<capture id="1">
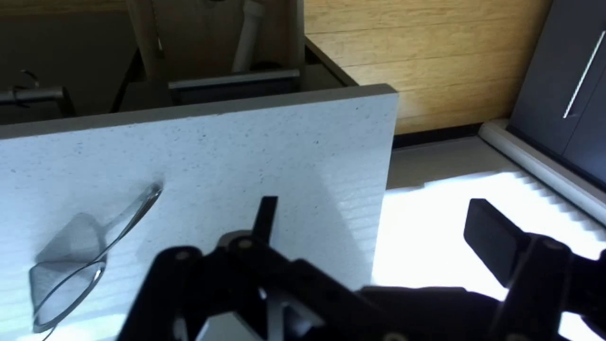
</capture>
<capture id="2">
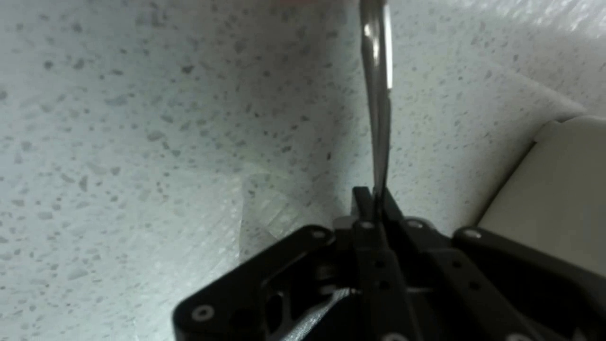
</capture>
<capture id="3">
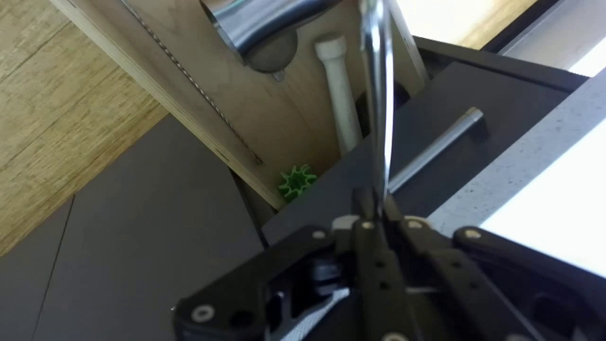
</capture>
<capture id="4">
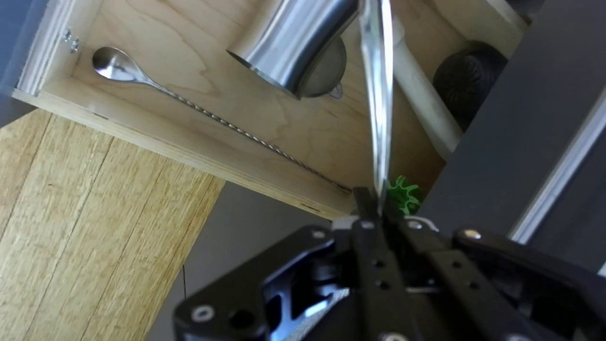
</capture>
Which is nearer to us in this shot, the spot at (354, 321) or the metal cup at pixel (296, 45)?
The spot at (354, 321)
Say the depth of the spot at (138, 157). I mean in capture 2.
About 11.6 centimetres
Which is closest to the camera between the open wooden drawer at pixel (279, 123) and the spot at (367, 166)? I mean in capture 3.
The spot at (367, 166)
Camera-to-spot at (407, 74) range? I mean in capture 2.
About 15.7 centimetres
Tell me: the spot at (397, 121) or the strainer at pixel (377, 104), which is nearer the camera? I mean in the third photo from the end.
The strainer at pixel (377, 104)
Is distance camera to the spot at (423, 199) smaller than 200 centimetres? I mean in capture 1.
Yes
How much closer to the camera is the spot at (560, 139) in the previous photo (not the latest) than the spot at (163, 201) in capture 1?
17.6 centimetres
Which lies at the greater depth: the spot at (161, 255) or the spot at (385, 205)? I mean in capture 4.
The spot at (161, 255)
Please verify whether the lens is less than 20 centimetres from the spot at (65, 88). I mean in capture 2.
Yes
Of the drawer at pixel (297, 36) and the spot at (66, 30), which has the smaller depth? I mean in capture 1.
The drawer at pixel (297, 36)
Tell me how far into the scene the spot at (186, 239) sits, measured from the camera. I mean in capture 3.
About 48.7 centimetres
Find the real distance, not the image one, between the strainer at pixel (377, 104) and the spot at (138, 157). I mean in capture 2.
About 9.3 centimetres
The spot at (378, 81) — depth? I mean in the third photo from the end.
About 14.0 centimetres
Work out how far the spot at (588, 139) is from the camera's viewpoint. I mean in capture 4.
About 21.7 centimetres
